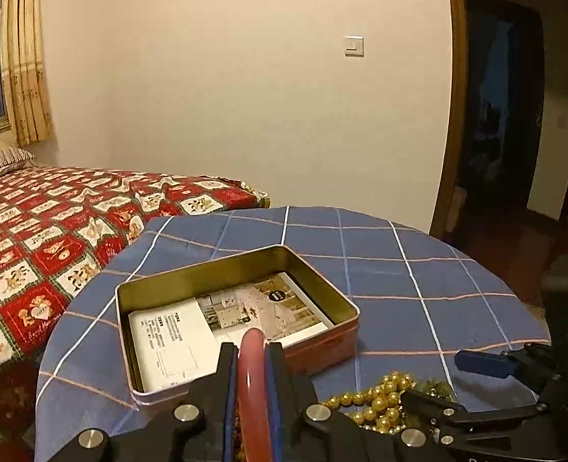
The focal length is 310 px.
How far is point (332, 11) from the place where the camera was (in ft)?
3.78

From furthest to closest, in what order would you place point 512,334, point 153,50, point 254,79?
1. point 153,50
2. point 254,79
3. point 512,334

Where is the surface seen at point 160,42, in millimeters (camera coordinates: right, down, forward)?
(-704, -1185, 1550)

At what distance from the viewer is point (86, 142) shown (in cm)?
206.1

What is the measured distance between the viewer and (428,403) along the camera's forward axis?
0.546ft

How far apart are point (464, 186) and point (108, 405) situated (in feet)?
7.32

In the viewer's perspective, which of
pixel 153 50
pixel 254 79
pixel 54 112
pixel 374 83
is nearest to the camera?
pixel 374 83

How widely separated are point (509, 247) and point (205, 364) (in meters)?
2.34

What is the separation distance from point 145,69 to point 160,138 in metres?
0.48

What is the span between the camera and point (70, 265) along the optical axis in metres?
0.39

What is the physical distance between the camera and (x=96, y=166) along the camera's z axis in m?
2.19

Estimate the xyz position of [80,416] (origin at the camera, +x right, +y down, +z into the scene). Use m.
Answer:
(-0.158, 0.142, 0.174)

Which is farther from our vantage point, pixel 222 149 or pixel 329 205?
pixel 222 149

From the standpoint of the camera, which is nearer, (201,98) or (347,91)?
(347,91)

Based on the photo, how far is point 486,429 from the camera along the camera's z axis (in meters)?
0.13

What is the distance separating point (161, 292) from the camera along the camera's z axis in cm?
31.0

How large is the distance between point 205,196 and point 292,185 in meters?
0.98

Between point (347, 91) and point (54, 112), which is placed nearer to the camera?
point (347, 91)

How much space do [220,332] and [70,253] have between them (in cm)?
30.6

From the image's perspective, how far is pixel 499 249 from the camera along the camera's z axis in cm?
186.5

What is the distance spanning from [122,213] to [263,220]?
0.891 feet

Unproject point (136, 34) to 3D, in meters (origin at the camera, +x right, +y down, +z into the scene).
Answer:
(-0.898, -1.330, 1.585)

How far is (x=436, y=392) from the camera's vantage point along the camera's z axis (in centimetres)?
19.9
